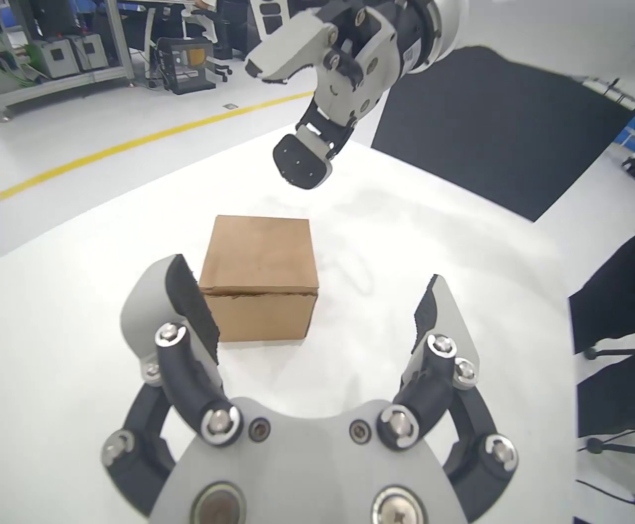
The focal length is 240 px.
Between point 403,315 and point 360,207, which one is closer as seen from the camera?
point 403,315

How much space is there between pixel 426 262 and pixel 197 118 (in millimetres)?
2390

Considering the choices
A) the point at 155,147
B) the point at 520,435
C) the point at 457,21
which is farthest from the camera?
the point at 155,147

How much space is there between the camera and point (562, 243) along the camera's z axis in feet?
5.605

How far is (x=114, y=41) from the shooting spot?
78.78 inches

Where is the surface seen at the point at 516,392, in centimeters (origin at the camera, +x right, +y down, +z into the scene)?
(20.5, 12.6, 22.0)

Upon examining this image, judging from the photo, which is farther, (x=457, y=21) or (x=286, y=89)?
(x=286, y=89)

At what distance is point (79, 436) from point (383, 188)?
0.481 metres

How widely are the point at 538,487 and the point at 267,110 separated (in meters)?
2.861

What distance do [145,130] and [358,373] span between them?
2.318 metres

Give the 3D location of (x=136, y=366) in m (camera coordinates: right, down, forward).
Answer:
(-0.144, 0.084, 0.190)

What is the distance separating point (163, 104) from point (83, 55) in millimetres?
793

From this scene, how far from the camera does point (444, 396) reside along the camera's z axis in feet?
0.225

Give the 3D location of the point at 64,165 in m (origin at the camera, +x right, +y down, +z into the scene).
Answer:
(-1.526, -0.620, 1.356)

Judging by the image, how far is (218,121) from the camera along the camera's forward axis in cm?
202.9

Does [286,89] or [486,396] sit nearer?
[486,396]

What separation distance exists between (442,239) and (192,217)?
0.361 meters

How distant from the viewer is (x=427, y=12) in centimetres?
15.8

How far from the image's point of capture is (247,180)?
38.2 cm

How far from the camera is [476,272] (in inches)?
12.65

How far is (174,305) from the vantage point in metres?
0.080

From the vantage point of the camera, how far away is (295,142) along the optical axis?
0.752ft

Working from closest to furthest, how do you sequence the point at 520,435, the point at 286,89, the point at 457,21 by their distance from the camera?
the point at 457,21 < the point at 520,435 < the point at 286,89
